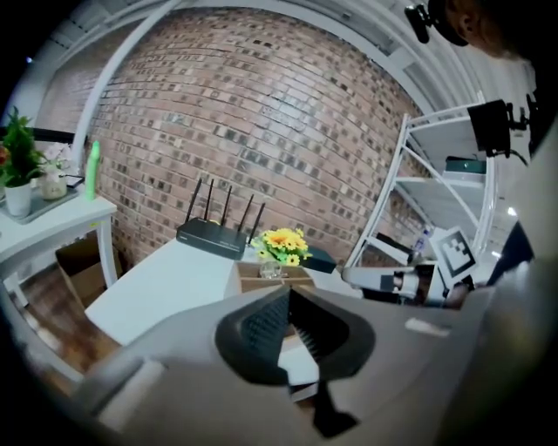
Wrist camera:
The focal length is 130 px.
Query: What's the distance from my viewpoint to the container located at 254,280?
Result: 9.0 in.
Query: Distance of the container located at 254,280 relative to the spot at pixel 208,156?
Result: 23.8 in.
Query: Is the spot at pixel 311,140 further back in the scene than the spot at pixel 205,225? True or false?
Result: True.
